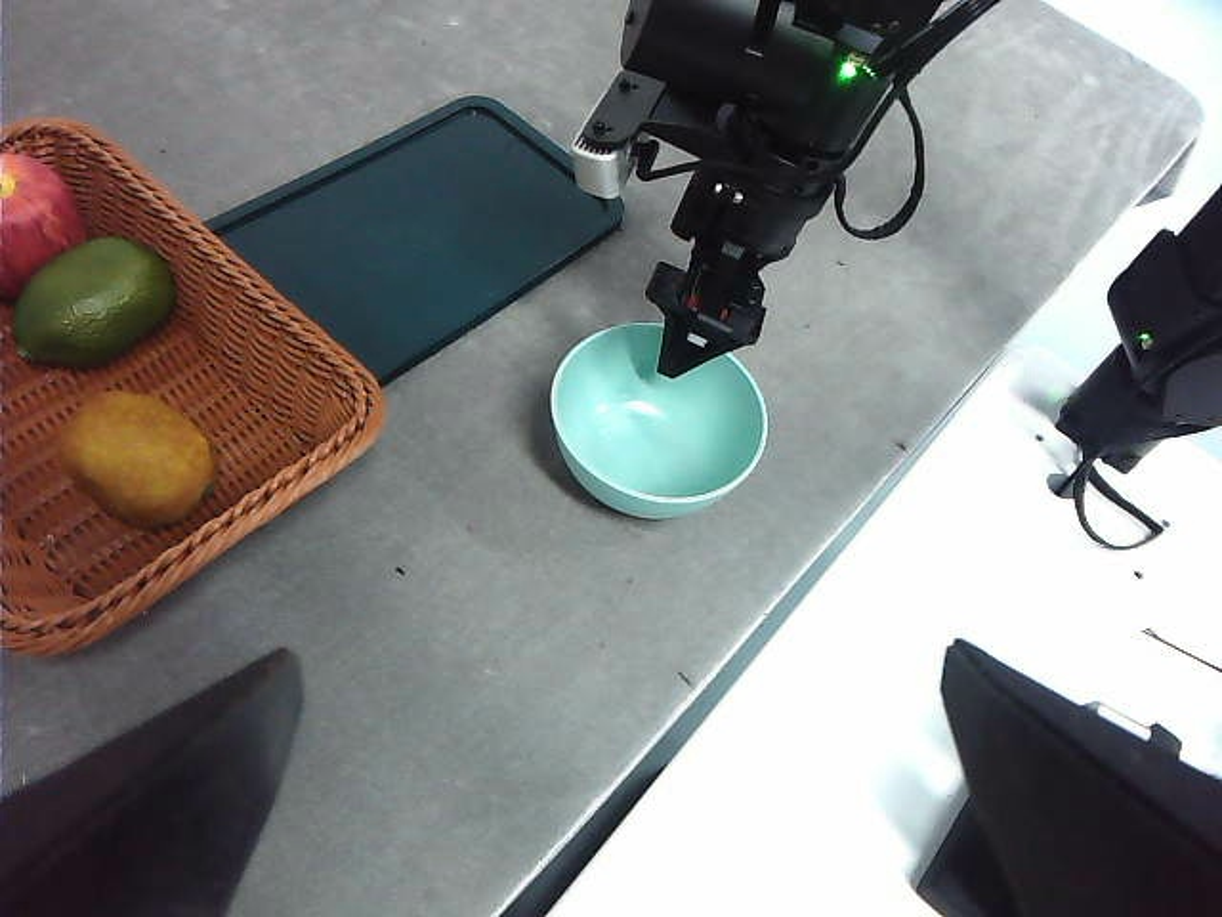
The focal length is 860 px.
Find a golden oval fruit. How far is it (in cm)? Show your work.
Pixel: (134, 457)
Edge pixels: (85, 403), (192, 509)
Apparent size = √((192 - 85)² + (509 - 403)²) = 151 px
Physical size ≈ 6.9 cm
Depth = focal length · physical size / apparent size = 860 · 6.9 / 151 = 39.3 cm
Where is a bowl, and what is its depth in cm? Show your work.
Pixel: (659, 430)
Edge pixels: (553, 382), (755, 467)
Apparent size = √((755 - 553)² + (467 - 382)²) = 219 px
Physical size ≈ 12.0 cm
Depth = focal length · physical size / apparent size = 860 · 12.0 / 219 = 47.1 cm
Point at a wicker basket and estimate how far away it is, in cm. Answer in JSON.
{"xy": [289, 402], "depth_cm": 46.2}
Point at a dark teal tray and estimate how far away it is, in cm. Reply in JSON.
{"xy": [411, 218], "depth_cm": 58.1}
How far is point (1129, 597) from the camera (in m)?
0.516
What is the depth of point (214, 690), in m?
0.107
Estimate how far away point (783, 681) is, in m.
0.454
